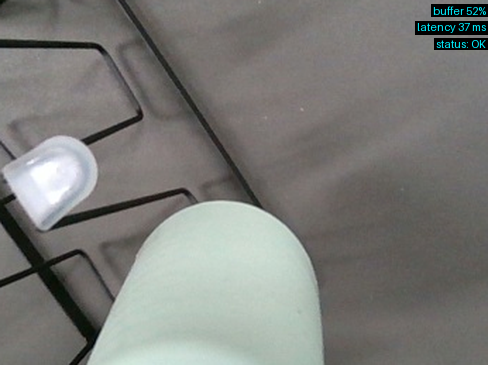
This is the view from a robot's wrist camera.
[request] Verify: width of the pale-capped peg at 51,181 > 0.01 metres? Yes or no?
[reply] yes
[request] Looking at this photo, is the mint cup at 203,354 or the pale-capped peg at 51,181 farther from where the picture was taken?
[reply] the pale-capped peg
